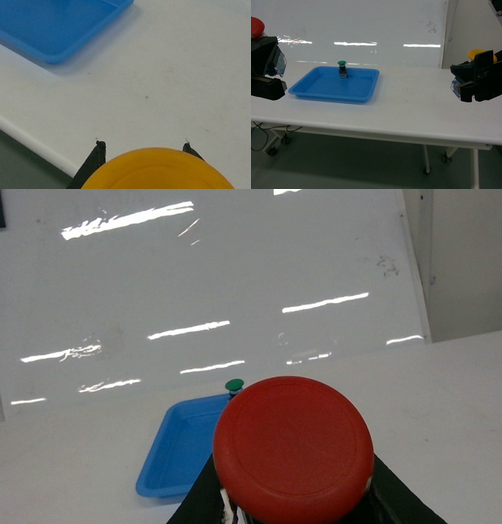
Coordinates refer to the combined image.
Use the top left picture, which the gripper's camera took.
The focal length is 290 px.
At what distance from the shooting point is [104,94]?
17.29 inches

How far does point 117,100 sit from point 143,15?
0.237 meters

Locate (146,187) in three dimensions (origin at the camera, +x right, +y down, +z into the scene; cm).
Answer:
(0.5, 2.2, 6.8)

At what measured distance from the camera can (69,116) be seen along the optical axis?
0.403 meters

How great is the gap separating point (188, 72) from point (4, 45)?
0.319m

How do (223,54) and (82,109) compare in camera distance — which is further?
(223,54)

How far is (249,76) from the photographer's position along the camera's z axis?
514 mm

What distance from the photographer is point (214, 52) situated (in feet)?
1.787

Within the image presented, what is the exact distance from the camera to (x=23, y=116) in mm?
393

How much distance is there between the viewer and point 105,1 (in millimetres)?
602

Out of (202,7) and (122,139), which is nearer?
(122,139)

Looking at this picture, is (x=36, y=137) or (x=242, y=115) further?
(x=242, y=115)

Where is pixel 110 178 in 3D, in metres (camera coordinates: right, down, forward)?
(-0.004, 0.020, 0.068)

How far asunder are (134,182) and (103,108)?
13.95 inches

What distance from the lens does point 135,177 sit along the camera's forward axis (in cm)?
6.9

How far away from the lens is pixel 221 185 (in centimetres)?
6.9

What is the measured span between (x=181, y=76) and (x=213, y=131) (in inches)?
4.42

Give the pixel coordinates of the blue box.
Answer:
(11,9)
